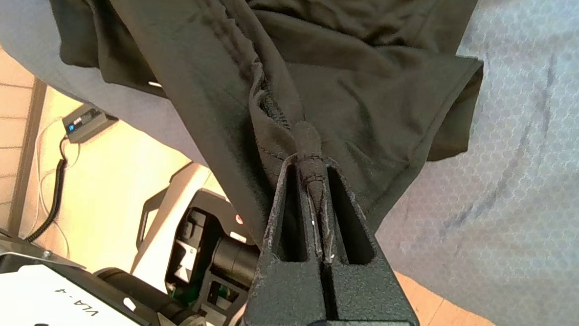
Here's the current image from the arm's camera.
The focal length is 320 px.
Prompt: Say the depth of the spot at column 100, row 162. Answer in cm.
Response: 112.8 centimetres

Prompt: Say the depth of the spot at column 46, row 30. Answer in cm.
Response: 40.3 centimetres

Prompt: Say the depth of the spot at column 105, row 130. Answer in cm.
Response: 110.8 centimetres

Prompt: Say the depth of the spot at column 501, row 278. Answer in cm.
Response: 25.7 centimetres

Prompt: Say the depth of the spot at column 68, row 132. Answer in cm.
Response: 113.3 centimetres

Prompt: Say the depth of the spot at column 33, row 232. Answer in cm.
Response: 127.1 centimetres

